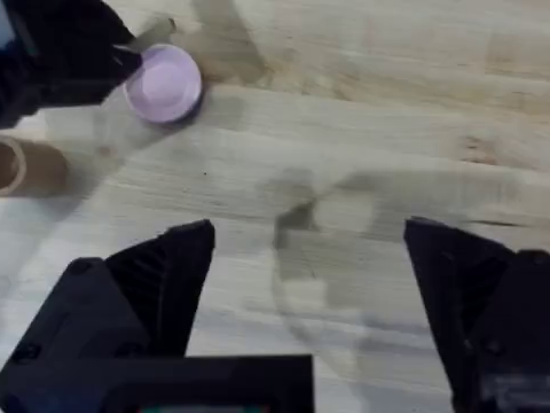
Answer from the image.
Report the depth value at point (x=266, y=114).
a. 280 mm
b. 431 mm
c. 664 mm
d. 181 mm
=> b
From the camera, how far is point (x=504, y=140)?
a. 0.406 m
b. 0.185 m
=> a
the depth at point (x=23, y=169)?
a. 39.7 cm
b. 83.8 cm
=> a
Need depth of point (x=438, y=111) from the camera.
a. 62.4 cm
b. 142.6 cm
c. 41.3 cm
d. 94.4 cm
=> c
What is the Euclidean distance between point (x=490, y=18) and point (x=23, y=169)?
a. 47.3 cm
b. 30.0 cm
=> a
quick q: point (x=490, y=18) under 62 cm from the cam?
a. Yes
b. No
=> a
